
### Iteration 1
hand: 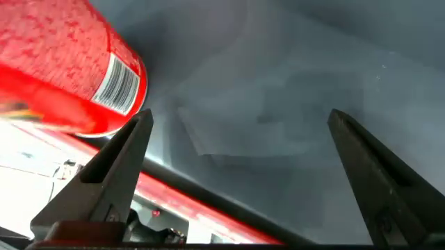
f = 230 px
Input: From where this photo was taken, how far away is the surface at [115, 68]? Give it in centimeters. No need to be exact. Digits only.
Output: 12

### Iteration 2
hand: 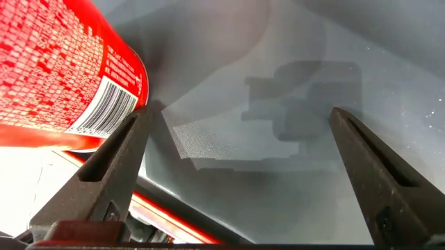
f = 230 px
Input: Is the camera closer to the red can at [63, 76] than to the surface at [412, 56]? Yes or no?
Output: yes
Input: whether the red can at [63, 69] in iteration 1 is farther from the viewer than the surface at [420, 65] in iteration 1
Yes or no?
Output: no
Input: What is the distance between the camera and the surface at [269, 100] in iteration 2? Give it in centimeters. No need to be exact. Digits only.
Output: 12
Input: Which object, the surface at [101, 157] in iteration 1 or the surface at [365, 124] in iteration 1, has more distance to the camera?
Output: surface at [365, 124] in iteration 1
